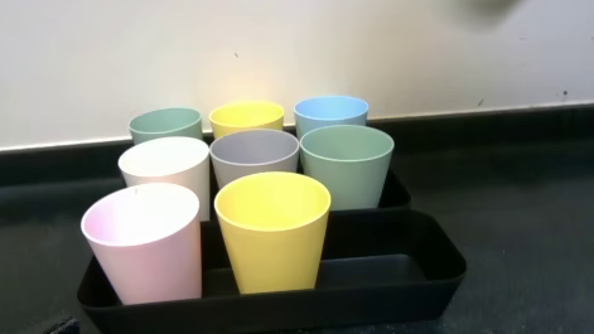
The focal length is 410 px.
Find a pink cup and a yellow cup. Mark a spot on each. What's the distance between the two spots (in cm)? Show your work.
Pink cup: at (141, 221), depth ≈ 30.0 cm
Yellow cup: at (273, 204), depth ≈ 31.2 cm
Gap across the image ≈ 9.7 cm
Depth gap = 31.2 - 30.0 = 1.2 cm
Total distance = √(gap across the image² + depth gap²) = √(9.7² + 1.2²) = 9.8 cm
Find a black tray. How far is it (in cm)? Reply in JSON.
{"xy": [394, 264], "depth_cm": 34.2}
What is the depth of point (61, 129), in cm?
47.5
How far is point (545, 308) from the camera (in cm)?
29.1
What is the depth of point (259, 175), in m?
0.30
